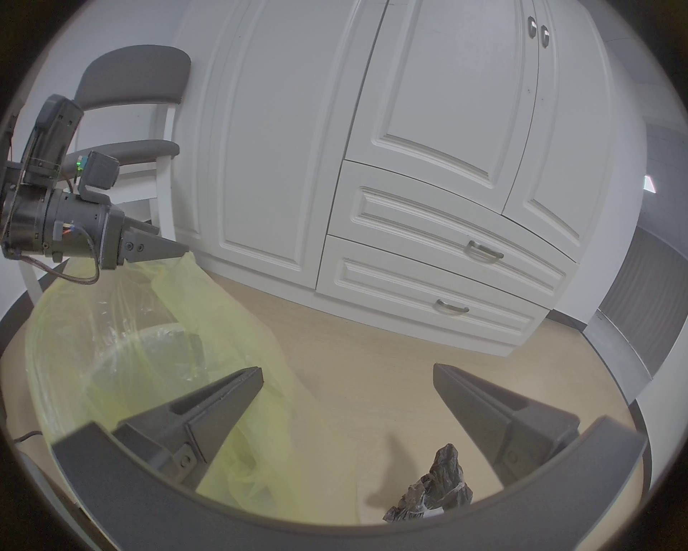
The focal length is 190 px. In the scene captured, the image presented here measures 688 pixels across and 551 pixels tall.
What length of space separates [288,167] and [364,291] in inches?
14.95

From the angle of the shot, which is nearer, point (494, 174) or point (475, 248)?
point (494, 174)

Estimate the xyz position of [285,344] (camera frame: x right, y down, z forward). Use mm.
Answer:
(-154, 181, 460)

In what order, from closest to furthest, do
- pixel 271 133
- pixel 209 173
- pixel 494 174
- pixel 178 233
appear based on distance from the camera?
pixel 494 174
pixel 271 133
pixel 209 173
pixel 178 233

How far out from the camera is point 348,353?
486mm

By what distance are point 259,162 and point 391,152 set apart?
0.32 m

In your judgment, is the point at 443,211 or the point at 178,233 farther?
the point at 178,233

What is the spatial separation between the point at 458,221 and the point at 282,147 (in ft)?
1.48

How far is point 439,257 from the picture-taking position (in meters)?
0.43

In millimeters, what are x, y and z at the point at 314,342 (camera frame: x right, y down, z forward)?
(-80, 183, 490)

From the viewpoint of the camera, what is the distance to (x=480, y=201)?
352 millimetres

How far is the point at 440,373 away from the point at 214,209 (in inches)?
25.73

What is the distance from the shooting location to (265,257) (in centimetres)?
53.5

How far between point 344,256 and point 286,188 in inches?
9.01

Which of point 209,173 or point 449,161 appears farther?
point 209,173

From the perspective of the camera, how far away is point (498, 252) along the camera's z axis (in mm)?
391

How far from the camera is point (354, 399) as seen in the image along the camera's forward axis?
1.227 feet

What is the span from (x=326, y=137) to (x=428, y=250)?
35.4 centimetres

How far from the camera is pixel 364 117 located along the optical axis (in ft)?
1.05

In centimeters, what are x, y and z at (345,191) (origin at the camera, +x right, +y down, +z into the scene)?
(0.6, -19.2, 40.3)

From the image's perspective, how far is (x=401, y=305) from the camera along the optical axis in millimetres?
518

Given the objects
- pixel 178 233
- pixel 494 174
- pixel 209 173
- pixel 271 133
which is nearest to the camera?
pixel 494 174

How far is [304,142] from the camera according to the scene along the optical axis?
365 mm
